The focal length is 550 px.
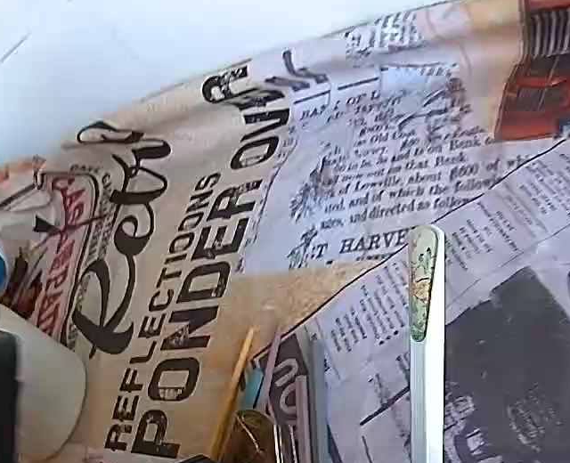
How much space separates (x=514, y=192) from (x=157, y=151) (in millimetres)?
327

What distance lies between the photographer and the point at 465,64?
1.104 feet

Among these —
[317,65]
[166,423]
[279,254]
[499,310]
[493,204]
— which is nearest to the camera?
[499,310]

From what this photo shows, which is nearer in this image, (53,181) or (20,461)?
(20,461)

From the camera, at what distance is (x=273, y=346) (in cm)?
27.3

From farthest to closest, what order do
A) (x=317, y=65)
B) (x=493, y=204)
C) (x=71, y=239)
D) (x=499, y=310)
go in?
(x=71, y=239) → (x=317, y=65) → (x=493, y=204) → (x=499, y=310)

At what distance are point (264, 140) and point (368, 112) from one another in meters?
0.084

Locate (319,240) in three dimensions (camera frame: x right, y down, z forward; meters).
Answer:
(0.019, 0.005, 0.304)

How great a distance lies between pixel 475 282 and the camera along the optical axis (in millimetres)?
230

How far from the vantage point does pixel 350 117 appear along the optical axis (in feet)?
1.192

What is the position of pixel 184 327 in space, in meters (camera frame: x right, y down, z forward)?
(-0.061, 0.055, 0.326)

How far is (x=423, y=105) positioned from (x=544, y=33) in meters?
0.088

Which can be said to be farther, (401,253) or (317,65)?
(317,65)

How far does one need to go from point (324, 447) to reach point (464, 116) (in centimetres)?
20.1

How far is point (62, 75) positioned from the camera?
453 millimetres

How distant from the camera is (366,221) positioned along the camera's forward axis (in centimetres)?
29.3

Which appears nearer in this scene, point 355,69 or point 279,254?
point 279,254

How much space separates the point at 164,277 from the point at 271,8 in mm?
196

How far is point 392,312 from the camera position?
0.805ft

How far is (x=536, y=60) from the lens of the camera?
307 mm

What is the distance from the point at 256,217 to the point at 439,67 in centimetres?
15.4

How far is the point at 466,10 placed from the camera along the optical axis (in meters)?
0.290

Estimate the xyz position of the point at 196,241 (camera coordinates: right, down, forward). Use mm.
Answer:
(-60, 5, 374)
